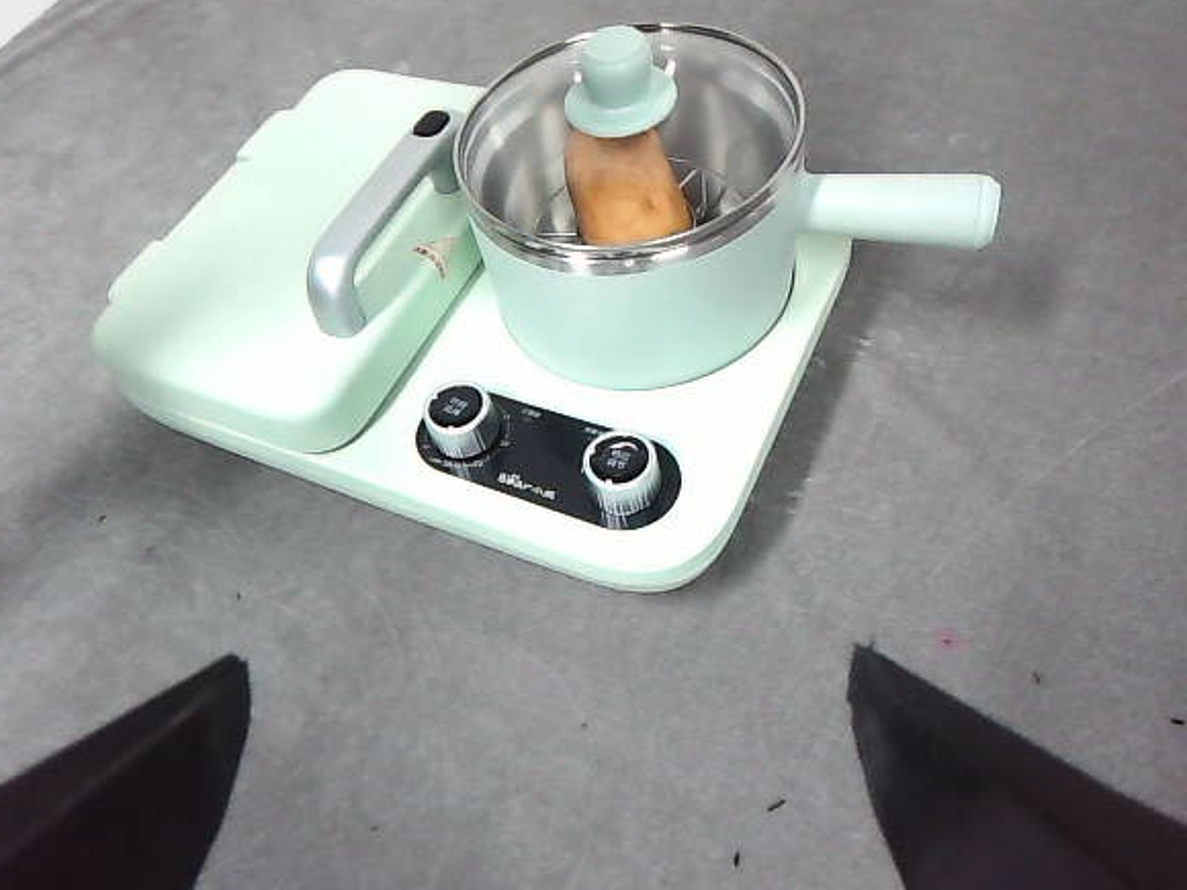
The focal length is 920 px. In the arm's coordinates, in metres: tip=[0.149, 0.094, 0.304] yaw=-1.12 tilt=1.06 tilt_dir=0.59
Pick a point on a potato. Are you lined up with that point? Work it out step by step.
Potato: pixel (625, 189)
Going straight down, the gripper lands: below the picture
Error right in the picture ≈ 0.002 m
Error up in the picture ≈ 0.294 m
Picture right, in the arm's axes = (cos(yaw), sin(yaw)) = (cos(-1.12), sin(-1.12)) = (0.436, -0.900)
Picture up, in the arm's axes = (-sin(yaw), cos(yaw)) = (0.900, 0.436)
Move = error right × picture right + error up × picture up = 0.002 × (0.436, -0.900) + 0.294 × (0.900, 0.436) = (0.265, 0.126) m
New position = tip + move = (0.149, 0.094) + (0.265, 0.126) = (0.414, 0.220) m
Distance to move = √(0.265² + 0.126²) = 0.293 m
Lined up (within 0.02 m)? 0.293 ≥ 0.02, so no
